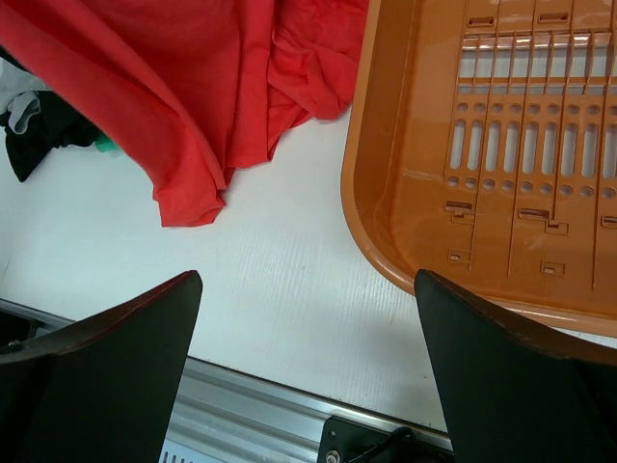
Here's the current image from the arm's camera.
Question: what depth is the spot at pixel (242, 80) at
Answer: 419 millimeters

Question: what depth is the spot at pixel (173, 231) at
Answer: 468 millimeters

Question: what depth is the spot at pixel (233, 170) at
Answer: 453 millimeters

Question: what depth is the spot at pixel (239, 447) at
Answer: 394 millimeters

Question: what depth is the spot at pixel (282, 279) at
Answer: 414 millimeters

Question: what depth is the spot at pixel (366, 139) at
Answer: 253 millimeters

